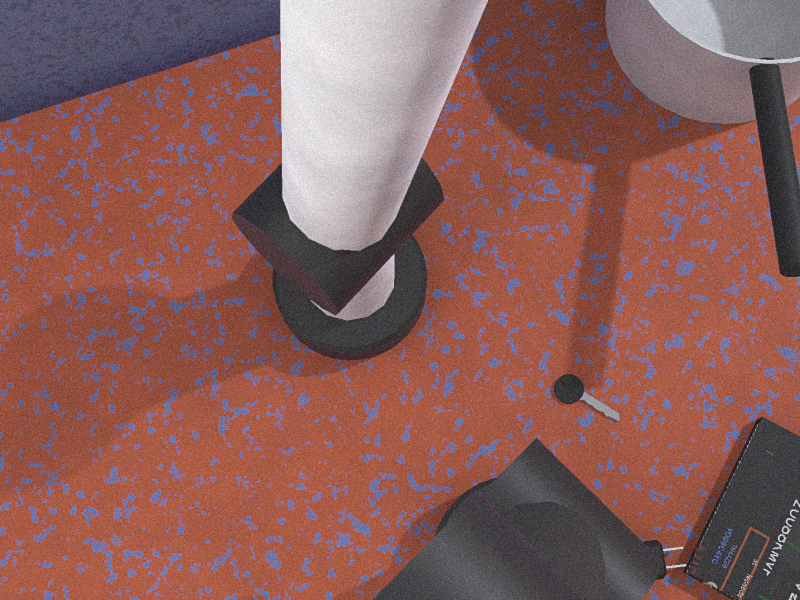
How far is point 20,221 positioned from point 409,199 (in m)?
0.391

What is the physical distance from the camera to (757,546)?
808 millimetres

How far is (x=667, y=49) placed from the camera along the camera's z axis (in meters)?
0.834

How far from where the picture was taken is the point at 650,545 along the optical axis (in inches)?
31.52

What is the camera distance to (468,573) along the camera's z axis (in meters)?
0.330

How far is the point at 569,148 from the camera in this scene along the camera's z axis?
90.4cm

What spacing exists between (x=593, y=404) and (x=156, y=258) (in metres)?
0.371

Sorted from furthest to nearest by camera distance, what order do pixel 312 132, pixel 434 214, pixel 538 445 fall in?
pixel 434 214, pixel 538 445, pixel 312 132

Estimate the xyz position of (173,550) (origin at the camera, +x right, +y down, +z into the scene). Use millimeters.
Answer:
(-173, 191, 820)

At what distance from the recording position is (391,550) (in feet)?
2.691

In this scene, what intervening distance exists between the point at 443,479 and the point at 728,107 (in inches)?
14.94

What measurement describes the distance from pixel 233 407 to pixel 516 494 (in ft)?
1.052

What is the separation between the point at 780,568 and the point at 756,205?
292 mm

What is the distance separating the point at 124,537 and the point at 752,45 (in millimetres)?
658

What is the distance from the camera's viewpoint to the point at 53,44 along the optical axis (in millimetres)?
863

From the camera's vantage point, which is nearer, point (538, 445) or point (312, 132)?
point (312, 132)

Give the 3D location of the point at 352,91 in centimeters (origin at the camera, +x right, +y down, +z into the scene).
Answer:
(-1.7, -7.4, 38.3)

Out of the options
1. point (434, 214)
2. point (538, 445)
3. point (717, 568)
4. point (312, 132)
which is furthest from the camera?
point (434, 214)

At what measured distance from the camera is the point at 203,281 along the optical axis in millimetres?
874

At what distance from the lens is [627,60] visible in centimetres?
90.2

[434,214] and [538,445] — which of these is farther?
[434,214]

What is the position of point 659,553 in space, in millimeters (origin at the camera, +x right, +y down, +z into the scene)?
(192, 188, 798)
